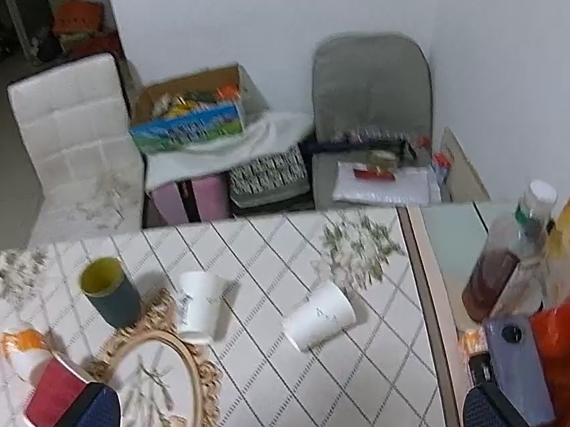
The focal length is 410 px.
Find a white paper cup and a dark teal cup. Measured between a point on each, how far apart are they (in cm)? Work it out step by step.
White paper cup: pixel (326, 313), depth: about 56.8 cm
Dark teal cup: pixel (106, 285), depth: about 59.1 cm
Offset in the image plane: about 33.5 cm
Depth offset = 59.1 - 56.8 = 2.3 cm
Total distance = sqrt(offset in the image plane^2 + depth offset^2) = sqrt(33.5^2 + 2.3^2) = 33.6 cm
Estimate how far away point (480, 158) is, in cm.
103.3
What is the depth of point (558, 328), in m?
0.50
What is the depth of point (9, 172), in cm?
214.5
